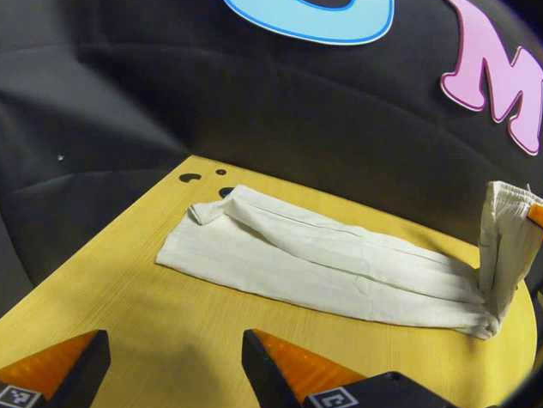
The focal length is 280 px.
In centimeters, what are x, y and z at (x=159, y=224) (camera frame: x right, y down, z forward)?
(-16.7, 3.6, 38.8)

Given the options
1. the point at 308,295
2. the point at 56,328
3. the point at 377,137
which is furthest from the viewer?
the point at 377,137

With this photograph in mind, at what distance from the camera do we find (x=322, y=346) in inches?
10.74

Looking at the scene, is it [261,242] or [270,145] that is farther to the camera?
[270,145]

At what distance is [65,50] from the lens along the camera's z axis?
0.37m

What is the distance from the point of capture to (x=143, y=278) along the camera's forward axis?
28.6 cm

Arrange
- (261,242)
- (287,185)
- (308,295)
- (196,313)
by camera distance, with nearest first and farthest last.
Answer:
(196,313) < (308,295) < (261,242) < (287,185)

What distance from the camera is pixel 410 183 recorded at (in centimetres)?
55.9

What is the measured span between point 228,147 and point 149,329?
0.47 m

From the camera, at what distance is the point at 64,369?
0.233ft

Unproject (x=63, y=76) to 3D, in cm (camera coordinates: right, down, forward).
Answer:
(-40.3, -32.1, 39.4)

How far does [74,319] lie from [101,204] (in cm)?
46.5

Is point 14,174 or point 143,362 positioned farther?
point 14,174

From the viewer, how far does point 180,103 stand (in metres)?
0.51

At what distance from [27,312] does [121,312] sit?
107 millimetres

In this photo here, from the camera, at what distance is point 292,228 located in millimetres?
471

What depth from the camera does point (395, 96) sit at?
0.44 metres

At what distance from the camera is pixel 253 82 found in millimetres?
468

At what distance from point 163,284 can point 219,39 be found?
45.7cm

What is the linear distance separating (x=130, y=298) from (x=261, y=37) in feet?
1.60

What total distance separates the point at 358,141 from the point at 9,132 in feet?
2.40

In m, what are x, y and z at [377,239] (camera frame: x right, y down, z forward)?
(0.213, 0.074, 0.514)

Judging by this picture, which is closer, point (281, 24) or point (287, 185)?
point (281, 24)
